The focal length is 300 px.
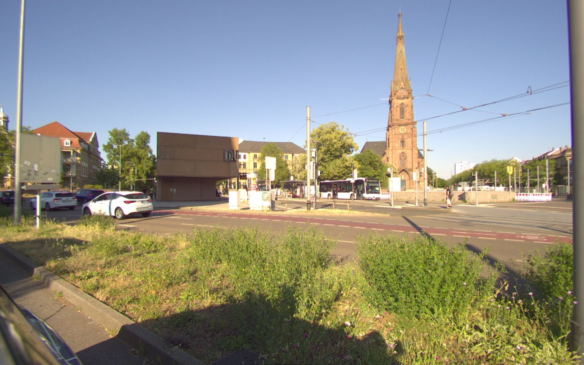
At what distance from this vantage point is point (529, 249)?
7.68 metres

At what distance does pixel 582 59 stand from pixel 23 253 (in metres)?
9.38

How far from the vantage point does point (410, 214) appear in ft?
65.0

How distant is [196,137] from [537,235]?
31.7 m

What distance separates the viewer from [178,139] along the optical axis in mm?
33964

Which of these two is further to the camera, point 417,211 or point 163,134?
point 163,134

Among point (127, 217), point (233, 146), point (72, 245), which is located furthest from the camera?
point (233, 146)

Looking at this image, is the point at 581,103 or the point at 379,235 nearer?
the point at 581,103

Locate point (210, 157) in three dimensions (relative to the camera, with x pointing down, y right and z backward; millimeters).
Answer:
(-2705, -8989, -35324)

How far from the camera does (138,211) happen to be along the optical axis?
15.5m

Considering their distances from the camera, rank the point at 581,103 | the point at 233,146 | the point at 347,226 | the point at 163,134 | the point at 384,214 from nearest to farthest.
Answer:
the point at 581,103 → the point at 347,226 → the point at 384,214 → the point at 163,134 → the point at 233,146

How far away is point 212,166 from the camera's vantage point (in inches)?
1392

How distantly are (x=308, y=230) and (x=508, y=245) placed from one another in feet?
19.9

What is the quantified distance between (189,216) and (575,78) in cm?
1737

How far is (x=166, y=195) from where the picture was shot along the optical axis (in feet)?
120

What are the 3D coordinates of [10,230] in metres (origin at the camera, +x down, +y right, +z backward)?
(1.50, -8.83, -9.67)

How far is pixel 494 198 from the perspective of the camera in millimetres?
36957

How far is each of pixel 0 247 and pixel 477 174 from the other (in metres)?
36.6

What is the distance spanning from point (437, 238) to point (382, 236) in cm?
162

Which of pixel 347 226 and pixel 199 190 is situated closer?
pixel 347 226

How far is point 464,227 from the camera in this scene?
1225 centimetres

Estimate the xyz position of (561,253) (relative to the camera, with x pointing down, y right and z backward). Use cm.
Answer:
(167, 656, -725)

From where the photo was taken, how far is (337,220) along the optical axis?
14.9 metres
